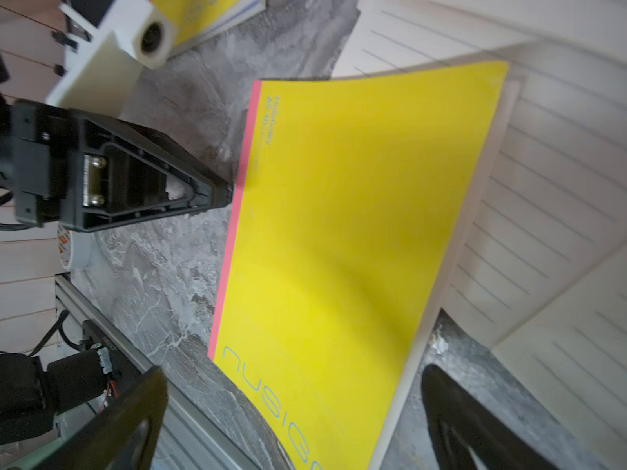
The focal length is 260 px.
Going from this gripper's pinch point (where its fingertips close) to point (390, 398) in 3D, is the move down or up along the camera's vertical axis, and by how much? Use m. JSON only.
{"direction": "down", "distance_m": 0.030}

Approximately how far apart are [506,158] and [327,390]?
145 millimetres

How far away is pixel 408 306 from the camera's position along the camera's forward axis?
0.131 meters

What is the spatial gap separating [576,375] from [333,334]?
0.101 m

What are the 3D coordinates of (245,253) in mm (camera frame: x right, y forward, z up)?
(-52, 196, -13)

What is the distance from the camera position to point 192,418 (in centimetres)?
26.3

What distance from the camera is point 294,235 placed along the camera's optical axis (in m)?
0.167

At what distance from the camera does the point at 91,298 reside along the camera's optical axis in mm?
414

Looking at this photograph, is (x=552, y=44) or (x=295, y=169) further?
(x=295, y=169)

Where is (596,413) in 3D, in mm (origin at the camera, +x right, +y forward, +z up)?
(103, 103, -61)

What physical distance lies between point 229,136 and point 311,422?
200 millimetres

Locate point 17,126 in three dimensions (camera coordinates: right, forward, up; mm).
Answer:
(-158, 129, 54)

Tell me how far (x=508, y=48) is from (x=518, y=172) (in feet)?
0.150

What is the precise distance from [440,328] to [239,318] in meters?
0.142

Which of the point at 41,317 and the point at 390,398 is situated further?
the point at 41,317

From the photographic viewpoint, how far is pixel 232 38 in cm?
19.5

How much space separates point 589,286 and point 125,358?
43.5 centimetres

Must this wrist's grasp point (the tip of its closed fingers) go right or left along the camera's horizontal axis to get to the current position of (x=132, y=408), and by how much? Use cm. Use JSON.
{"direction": "left", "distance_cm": 4.6}

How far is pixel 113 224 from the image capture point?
0.155 meters

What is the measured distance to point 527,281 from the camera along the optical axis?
0.362ft

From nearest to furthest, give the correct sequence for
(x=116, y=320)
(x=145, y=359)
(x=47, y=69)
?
(x=145, y=359)
(x=116, y=320)
(x=47, y=69)

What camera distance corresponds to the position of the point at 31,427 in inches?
10.69

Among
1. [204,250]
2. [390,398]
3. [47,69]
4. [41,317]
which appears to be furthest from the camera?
[41,317]

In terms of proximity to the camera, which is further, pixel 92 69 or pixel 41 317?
pixel 41 317

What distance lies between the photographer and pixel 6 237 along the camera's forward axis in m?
0.446

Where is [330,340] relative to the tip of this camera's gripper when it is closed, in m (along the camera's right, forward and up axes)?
(0.015, 0.062, -0.009)

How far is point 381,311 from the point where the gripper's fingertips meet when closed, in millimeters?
60
